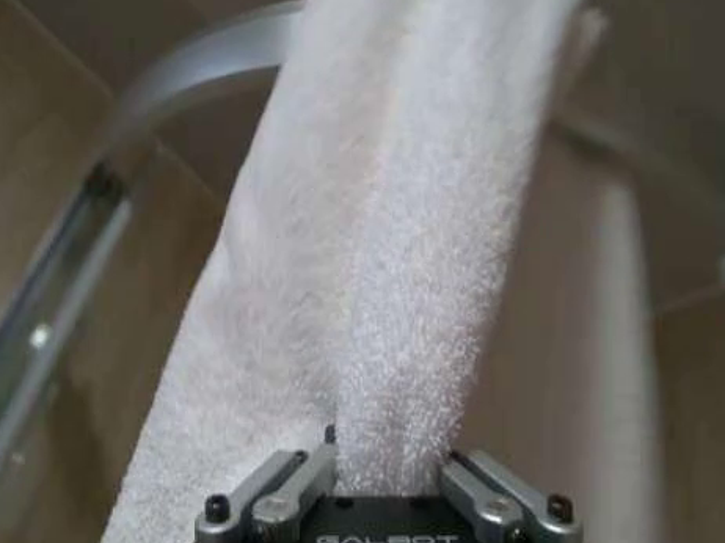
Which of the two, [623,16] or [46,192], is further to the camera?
[46,192]

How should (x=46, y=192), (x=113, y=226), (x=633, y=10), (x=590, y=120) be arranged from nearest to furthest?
(x=590, y=120)
(x=113, y=226)
(x=633, y=10)
(x=46, y=192)

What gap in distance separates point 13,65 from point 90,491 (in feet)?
2.00

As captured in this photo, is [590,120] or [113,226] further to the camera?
[113,226]

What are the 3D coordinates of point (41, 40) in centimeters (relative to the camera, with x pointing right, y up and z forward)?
(-60.8, 33.0, 94.8)

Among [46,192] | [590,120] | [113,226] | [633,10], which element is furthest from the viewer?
[46,192]

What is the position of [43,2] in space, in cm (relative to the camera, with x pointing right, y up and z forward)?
(-57.0, 36.1, 89.3)

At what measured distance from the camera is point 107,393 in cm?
84.8

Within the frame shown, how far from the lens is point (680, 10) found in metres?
0.65

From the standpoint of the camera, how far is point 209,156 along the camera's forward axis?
100.9 cm

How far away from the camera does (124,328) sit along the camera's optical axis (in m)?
0.89

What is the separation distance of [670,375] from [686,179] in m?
0.64

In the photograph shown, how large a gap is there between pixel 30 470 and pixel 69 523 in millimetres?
85

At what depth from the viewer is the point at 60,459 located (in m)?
0.78

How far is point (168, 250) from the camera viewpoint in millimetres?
986

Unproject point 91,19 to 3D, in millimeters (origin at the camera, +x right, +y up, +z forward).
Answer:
(-476, 333, 884)

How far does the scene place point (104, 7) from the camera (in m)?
0.86

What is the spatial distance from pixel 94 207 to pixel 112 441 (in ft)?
1.44

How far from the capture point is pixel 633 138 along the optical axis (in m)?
0.35

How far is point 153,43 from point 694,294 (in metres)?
0.98

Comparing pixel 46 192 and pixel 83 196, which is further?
pixel 46 192

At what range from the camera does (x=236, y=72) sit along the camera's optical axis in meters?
0.39

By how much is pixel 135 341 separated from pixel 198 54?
597 mm
